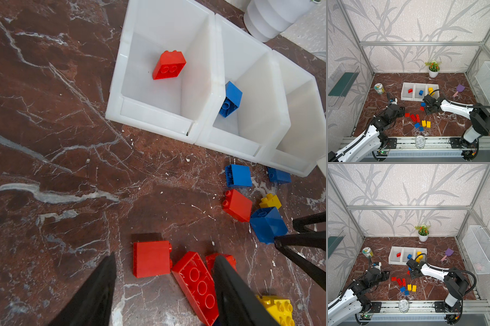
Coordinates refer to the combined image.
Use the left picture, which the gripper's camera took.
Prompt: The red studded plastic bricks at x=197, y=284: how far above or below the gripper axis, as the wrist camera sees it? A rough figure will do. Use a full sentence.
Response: Viewed through the wrist-mounted camera, the red studded plastic bricks at x=197, y=284 are displaced vertically from the gripper's boresight by 0.12 meters down.

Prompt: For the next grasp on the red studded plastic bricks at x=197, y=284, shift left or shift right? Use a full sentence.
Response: Relative to the gripper, the red studded plastic bricks at x=197, y=284 are on the right.

